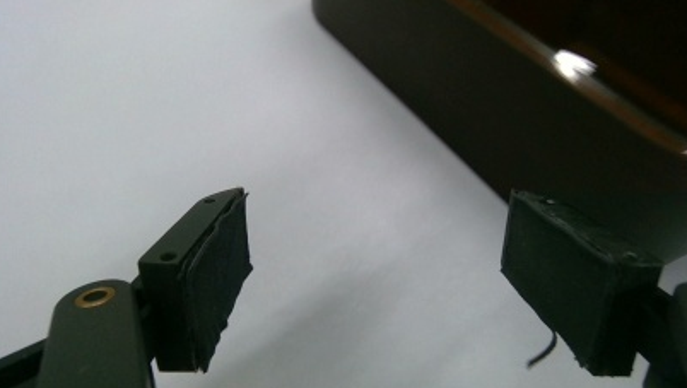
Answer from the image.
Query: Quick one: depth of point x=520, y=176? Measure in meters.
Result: 0.165 m
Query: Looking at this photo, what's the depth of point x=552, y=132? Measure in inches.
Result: 5.6 in
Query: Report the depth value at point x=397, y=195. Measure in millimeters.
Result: 175 mm
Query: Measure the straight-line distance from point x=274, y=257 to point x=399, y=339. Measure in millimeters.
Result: 60 mm
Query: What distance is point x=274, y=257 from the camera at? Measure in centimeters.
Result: 15.6 cm
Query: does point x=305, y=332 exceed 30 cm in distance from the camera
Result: No
